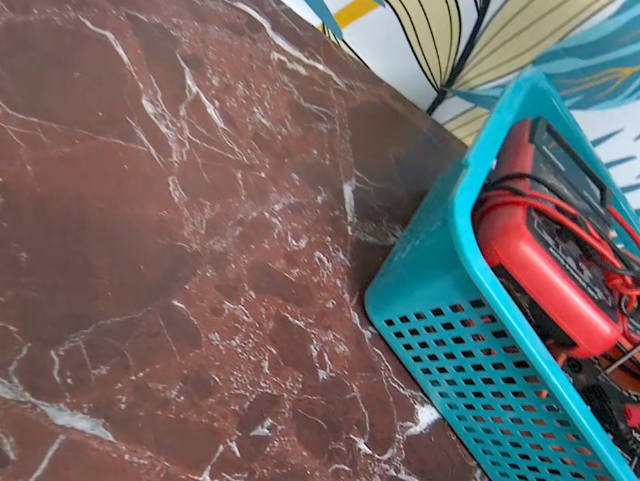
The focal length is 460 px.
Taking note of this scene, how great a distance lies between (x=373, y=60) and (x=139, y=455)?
445mm

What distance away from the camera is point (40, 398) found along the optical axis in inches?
6.88

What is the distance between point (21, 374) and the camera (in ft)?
0.568

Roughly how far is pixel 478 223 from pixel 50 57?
259mm

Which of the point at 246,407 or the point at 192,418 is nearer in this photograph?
the point at 192,418

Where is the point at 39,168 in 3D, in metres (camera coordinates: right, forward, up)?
(-0.144, 0.217, 0.036)

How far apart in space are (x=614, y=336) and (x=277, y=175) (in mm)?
213

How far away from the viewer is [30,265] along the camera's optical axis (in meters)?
0.195

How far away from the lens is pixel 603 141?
25.14 inches

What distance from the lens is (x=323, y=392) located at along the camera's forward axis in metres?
0.291

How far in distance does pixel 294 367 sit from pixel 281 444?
0.046 m

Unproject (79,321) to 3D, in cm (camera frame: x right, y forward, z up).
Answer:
(-11.6, 20.0, -3.6)

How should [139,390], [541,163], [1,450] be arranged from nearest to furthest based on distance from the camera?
1. [1,450]
2. [139,390]
3. [541,163]

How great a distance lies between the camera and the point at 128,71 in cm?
28.3

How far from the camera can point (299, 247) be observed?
32.8cm

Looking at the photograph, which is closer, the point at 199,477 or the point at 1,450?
the point at 1,450

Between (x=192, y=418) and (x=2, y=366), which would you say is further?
(x=192, y=418)

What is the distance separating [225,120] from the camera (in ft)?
1.070

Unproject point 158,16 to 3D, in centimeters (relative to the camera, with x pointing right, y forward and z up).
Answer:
(-11.4, 32.0, 14.4)

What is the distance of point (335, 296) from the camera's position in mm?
333

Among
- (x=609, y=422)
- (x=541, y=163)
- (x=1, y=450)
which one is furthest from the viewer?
(x=541, y=163)

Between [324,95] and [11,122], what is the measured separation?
0.872ft

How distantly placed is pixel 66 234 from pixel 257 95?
192mm
